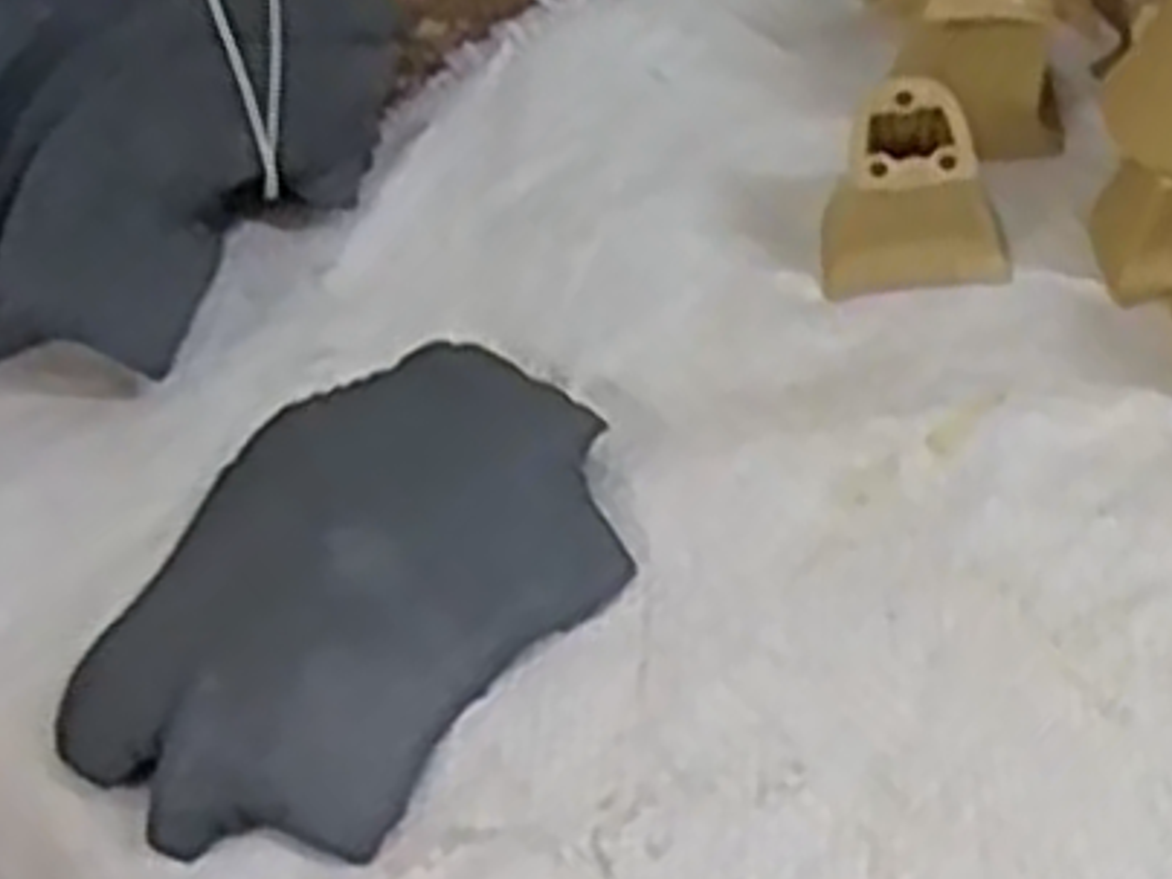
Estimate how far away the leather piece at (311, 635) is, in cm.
39.3
